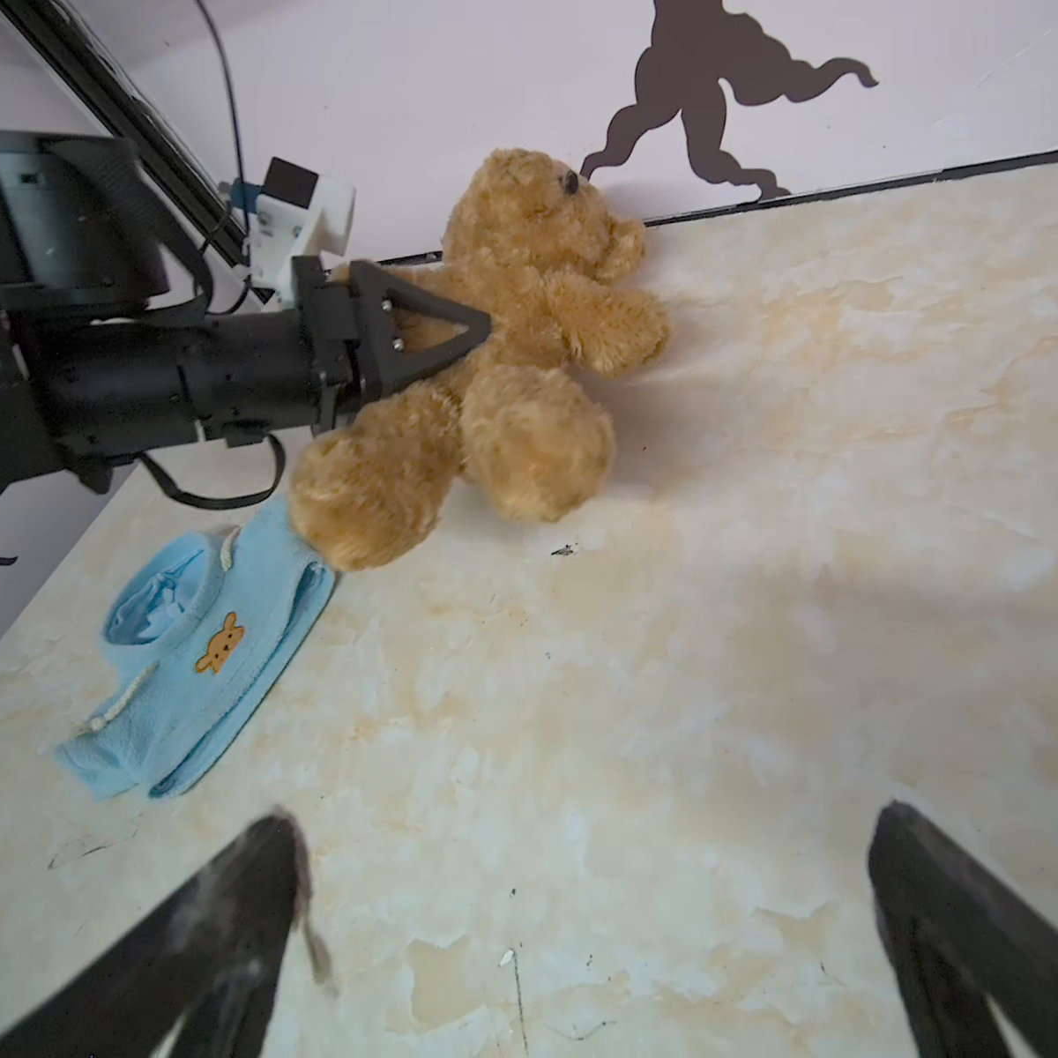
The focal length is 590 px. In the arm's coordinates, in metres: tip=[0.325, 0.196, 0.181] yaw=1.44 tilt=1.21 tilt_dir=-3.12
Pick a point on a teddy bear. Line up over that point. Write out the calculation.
Teddy bear: pixel (503, 420)
Where the gripper would land: (753, 952)
Gap right in the picture ~ -0.063 m
Gap up in the picture ~ 0.184 m
Picture right, in the arm's axes = (cos(yaw), sin(yaw)) = (cos(1.44), sin(1.44)) = (0.130, 0.991)
Picture up, in the arm's axes = (-sin(yaw), cos(yaw)) = (-0.991, 0.130)
Move = gap right * picture right + gap up * picture up = -0.063 * (0.130, 0.991) + 0.184 * (-0.991, 0.130) = (-0.191, -0.039) m
Goal = tip + move = (0.325, 0.196) + (-0.191, -0.039) = (0.134, 0.157) m
Distance to move = sqrt((-0.191)**2 + (-0.039)**2) = 0.195 m
Already lined up (within 0.02 m)? 0.195 >= 0.02, so no
